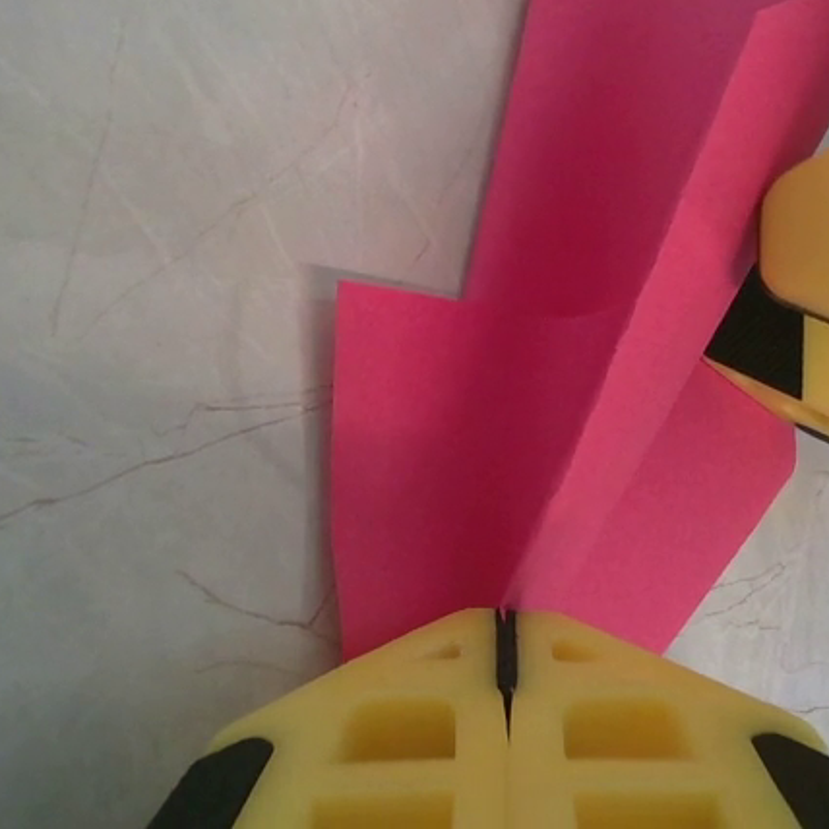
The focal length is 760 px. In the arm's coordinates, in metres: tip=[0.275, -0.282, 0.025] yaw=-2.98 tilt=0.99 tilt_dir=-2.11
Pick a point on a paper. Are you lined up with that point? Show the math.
Paper: pixel (541, 450)
Where the gripper would land if lowered straight down: (462, 648)
Gap right in the image ≈ 0.008 m
Gap up in the image ≈ 0.026 m
Image right, in the arm's axes = (cos(yaw), sin(yaw)) = (cos(-2.98), sin(-2.98)) = (-0.987, -0.161)
Image up, in the arm's axes = (-sin(yaw), cos(yaw)) = (0.161, -0.987)
Move = gap right × image right + gap up × image up = 0.008 × (-0.987, -0.161) + 0.026 × (0.161, -0.987) = (-0.004, -0.027) m
New position = tip + move = (0.275, -0.282) + (-0.004, -0.027) = (0.271, -0.309) m
Distance to move = √((-0.004)² + (-0.027)²) = 0.027 m
Lined up (within 0.02 m)? 0.027 ≥ 0.02, so no
